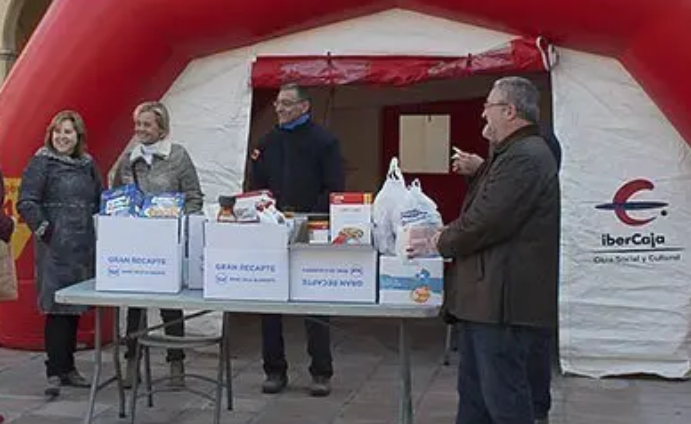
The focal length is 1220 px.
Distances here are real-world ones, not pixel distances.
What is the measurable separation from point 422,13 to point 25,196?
9.04 feet

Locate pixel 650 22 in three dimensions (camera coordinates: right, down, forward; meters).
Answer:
(1.74, -1.08, 7.07)

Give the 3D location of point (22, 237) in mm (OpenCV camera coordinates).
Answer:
(-2095, 169, 7812)

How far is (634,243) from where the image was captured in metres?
7.41

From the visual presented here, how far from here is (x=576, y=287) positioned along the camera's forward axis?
749cm

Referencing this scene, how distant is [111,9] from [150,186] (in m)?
1.54

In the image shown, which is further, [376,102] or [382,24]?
[376,102]

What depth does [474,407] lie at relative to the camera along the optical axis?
5.05 m

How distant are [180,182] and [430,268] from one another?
1729 millimetres

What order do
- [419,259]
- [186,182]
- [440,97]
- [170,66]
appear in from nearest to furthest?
[419,259] < [186,182] < [170,66] < [440,97]

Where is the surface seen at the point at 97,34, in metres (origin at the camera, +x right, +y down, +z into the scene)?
(-1.55, -1.11, 7.51)

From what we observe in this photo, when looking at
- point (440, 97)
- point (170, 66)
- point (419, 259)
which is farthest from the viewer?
point (440, 97)

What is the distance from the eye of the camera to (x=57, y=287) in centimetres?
652

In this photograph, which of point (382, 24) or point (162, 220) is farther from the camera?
point (382, 24)

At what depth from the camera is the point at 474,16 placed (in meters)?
7.51

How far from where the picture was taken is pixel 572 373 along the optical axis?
754 cm

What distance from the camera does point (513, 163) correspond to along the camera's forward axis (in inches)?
186

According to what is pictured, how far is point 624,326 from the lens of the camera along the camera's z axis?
24.4ft

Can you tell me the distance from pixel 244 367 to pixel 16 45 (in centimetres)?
1422

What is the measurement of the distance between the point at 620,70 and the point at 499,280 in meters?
3.09

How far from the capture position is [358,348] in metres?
8.50

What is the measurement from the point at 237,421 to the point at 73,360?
1346 mm

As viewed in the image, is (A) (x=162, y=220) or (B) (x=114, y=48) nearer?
(A) (x=162, y=220)
